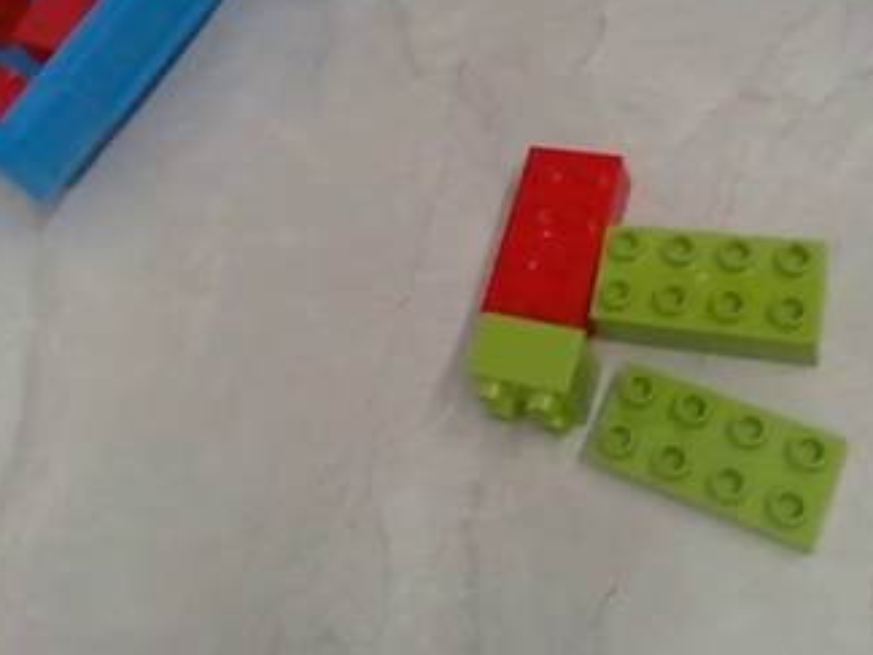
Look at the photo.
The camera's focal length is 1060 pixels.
Which way should the wrist shift in the image, left or right, to go from hovering above the lime green brick @ <537, 370> to hovering above the lime green lego @ <758, 467>?
Answer:
Right
Measuring horizontal pixel position from the image's left edge, is the red lego @ <572, 195> farther from that edge than the lime green lego @ <758, 467>?
Answer:
No
Should a person facing the camera turn right to look at the red lego @ <572, 195>?
Answer:
No
